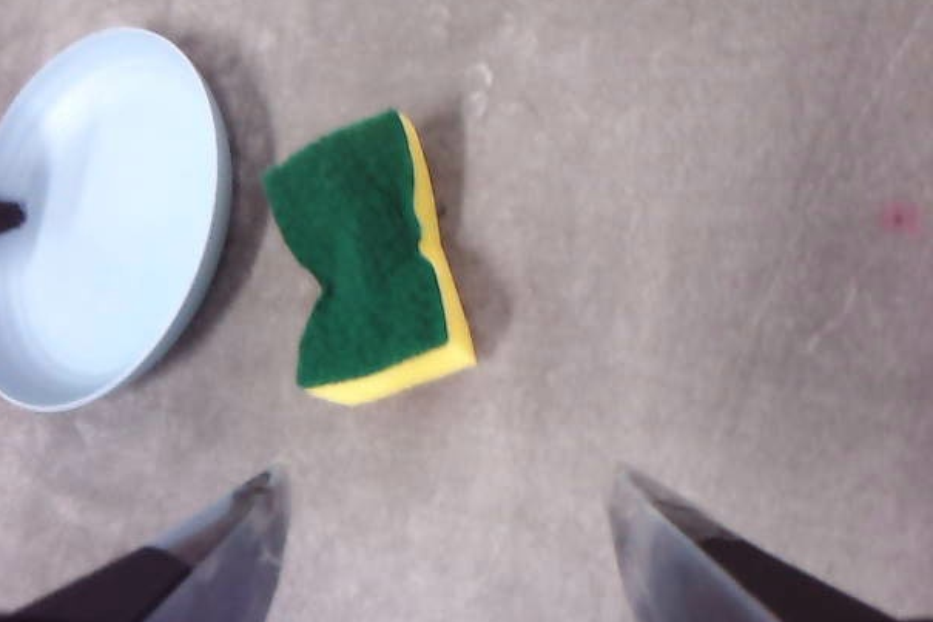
to point at the plate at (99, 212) how must the gripper move in left right and up down
[inches] Answer in JSON. Positive means left and up.
=> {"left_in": 7.6, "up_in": 0.1}
Is the sponge left or right of the gripper, and by how much (inches)? Answer in JSON. Use signs: + is left.
=> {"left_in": 1.3}
How far above or below the gripper's pointing line is the sponge in the wrist camera image (inches)? Answer in JSON. Positive means up.
=> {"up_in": 0.4}
If the gripper moves 9 inches in the direction it points, is it still short of the sponge, or not? Answer in JSON.
=> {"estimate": false}
How much further along its pointing direction must the tool tip go to reach the level of the plate (inches)? Answer in JSON.
=> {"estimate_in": 10.6}
